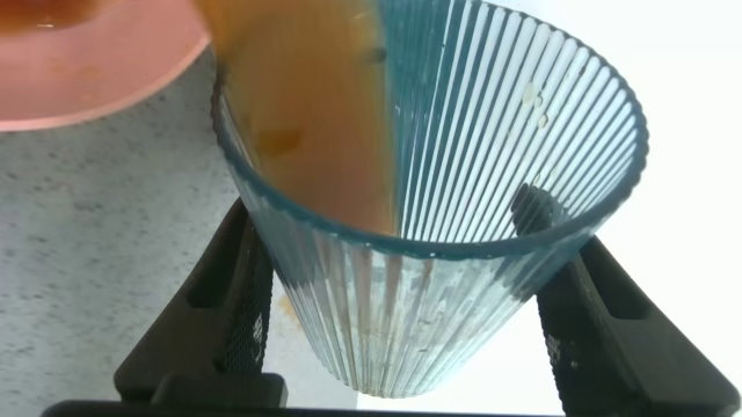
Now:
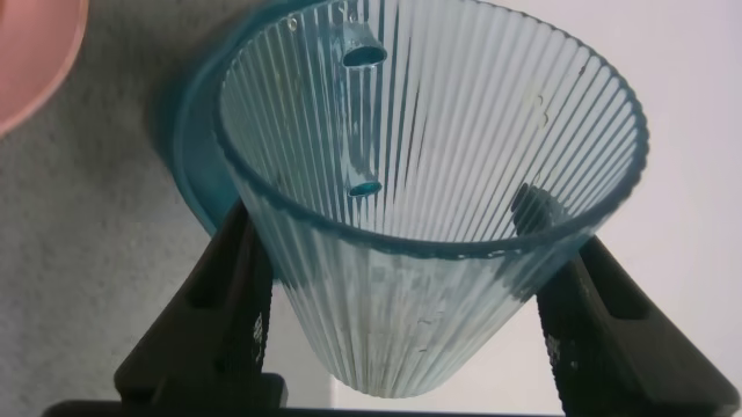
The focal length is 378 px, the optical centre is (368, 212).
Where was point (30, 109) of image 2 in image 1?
[179, 69]
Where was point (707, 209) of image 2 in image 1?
out of view
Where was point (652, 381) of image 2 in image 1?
on the gripper
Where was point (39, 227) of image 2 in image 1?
[140, 193]
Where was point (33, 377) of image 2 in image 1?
[119, 340]
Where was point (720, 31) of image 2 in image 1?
out of view
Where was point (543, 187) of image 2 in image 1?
moved
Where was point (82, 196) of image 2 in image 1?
[180, 163]
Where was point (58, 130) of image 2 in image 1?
[167, 92]
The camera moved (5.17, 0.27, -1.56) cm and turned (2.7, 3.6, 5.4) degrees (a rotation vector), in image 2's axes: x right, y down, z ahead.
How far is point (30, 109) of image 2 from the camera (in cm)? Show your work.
In image 1: (179, 69)
Lens distortion: small
With the camera's turn undone = (179, 69) rotated by (-2.7, -3.6, -5.4) degrees = (139, 104)
Parallax in x = 139 − 30 = 109 px
Pixels from centre = 139 − 368 = -229 px
Depth = (focal length × move right − pixels from centre × move ahead) ÷ parallax = (378 × 5.17 − (-229) × (-1.56)) ÷ 109 = (1954.26 − 357.24) ÷ 109 = 1597.02 ÷ 109 = 14.7 cm
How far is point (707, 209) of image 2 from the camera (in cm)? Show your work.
In image 1: out of view, so can't triangulate
Depth by eye ≈ 41.1 cm
